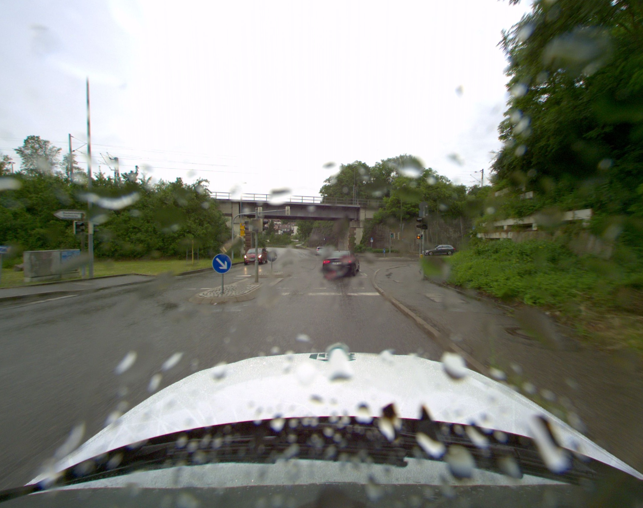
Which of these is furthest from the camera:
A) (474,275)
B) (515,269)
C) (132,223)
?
(132,223)

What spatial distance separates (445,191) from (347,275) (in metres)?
36.2

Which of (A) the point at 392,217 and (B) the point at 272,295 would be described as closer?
(B) the point at 272,295

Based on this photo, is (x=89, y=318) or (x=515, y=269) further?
(x=515, y=269)

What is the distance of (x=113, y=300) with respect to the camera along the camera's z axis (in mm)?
8793

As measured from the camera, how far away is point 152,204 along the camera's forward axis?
34202 millimetres

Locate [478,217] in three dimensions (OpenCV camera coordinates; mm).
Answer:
(8968, -2042, 15542)

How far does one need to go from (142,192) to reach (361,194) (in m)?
47.6

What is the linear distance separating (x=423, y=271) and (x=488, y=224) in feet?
12.8

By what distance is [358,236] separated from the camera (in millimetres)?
48025

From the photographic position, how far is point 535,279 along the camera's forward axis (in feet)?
21.3

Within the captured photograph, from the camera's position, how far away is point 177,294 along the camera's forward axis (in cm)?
969

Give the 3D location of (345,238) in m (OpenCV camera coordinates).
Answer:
(4.50, -2.77, 50.60)

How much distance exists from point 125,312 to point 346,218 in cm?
4614

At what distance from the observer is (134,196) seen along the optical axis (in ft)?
114

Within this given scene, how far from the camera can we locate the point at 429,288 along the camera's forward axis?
9.75 metres

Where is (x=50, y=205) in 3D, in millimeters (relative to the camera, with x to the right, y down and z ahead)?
(-26883, -4807, 28115)

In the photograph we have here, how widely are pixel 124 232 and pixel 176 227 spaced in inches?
196

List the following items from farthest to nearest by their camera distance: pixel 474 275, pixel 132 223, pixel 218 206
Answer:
pixel 218 206 → pixel 132 223 → pixel 474 275

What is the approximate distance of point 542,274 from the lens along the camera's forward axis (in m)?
6.63

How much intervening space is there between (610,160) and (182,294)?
15.0 meters

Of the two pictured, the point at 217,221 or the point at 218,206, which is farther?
the point at 218,206

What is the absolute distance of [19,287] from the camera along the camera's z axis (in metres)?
10.7
